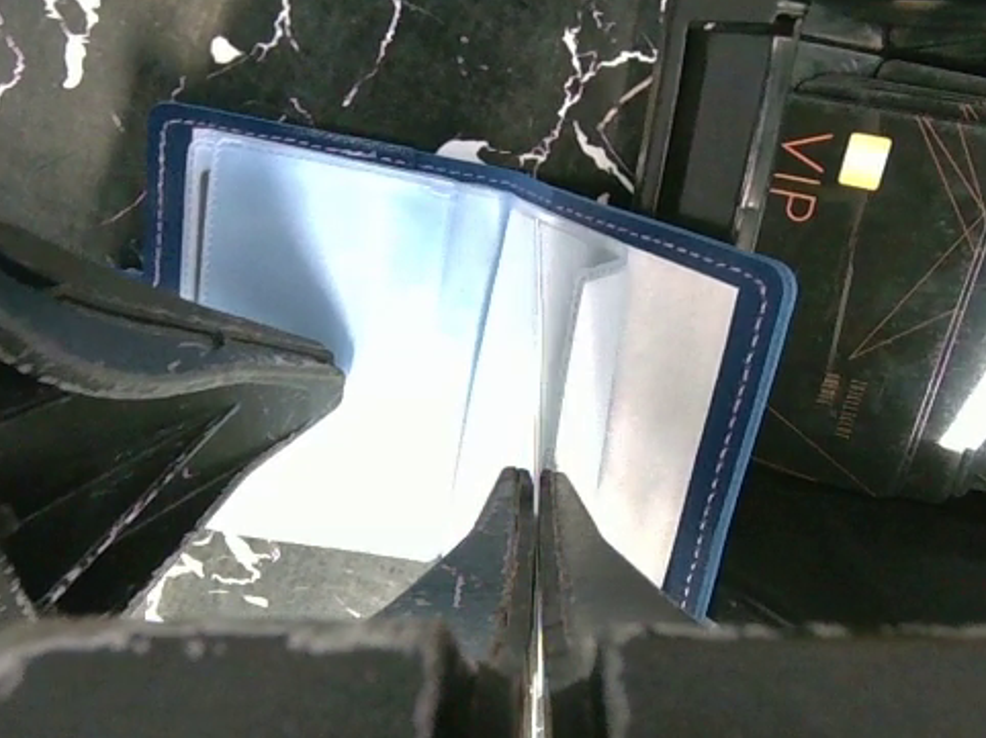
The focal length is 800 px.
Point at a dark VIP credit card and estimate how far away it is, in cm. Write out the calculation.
Position in the image: (882, 197)
Endpoints: (826, 481), (904, 113)
Size in pixels = √((904 − 826)² + (481 − 113)²) = 376 px
Actual size ≈ 8.5 cm
Depth = focal length × actual size / size in pixels = 800 × 8.5 / 376 = 18.1 cm
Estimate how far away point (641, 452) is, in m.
0.148
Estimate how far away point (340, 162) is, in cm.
17.5
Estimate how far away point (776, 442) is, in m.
0.195
